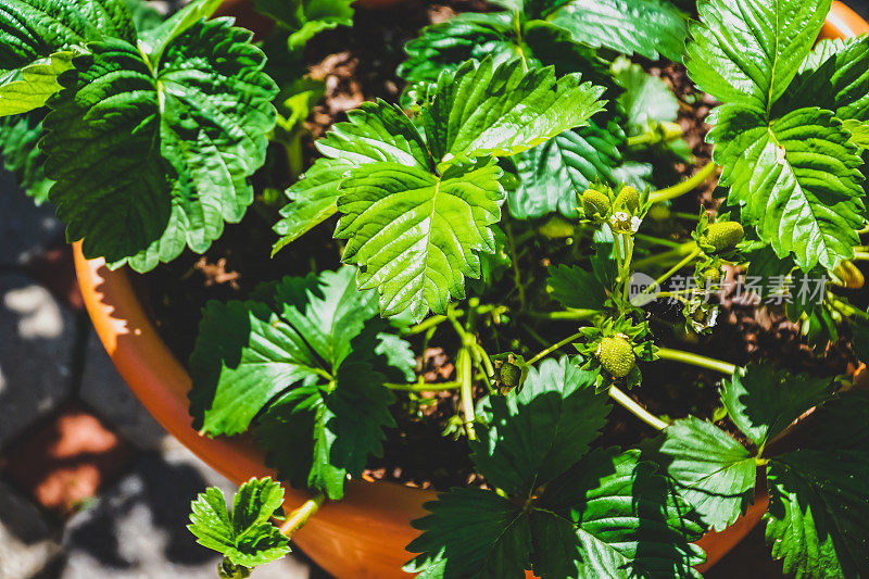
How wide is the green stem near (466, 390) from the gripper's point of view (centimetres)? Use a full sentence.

The green stem near (466, 390) is roughly 0.4 centimetres across.

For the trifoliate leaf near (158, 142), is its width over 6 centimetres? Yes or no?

Yes

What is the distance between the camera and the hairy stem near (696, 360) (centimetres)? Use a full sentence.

The range from the camera to the hairy stem near (696, 360) is 45.8 centimetres.

